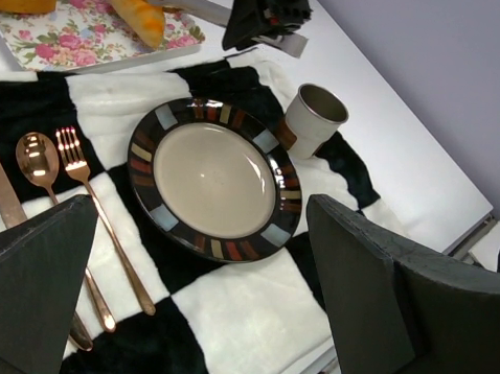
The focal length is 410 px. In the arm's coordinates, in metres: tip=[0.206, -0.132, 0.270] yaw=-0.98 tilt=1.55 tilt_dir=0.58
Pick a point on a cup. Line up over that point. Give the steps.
Cup: at (315, 113)
Spot straight below the gripper: (83, 354)
Error right in the picture ≈ 0.222 m
Error up in the picture ≈ 0.286 m
Picture right, in the arm's axes = (cos(yaw), sin(yaw)) = (cos(-0.98), sin(-0.98)) = (0.557, -0.830)
Picture up, in the arm's axes = (-sin(yaw), cos(yaw)) = (0.830, 0.557)
Move = error right × picture right + error up × picture up = 0.222 × (0.557, -0.830) + 0.286 × (0.830, 0.557) = (0.361, -0.025) m
New position = tip + move = (0.206, -0.132) + (0.361, -0.025) = (0.567, -0.157) m
Length of the move = √(0.361² + (-0.025)²) = 0.362 m
Lined up before moving (within 0.02 m)? 0.362 ≥ 0.02, so no
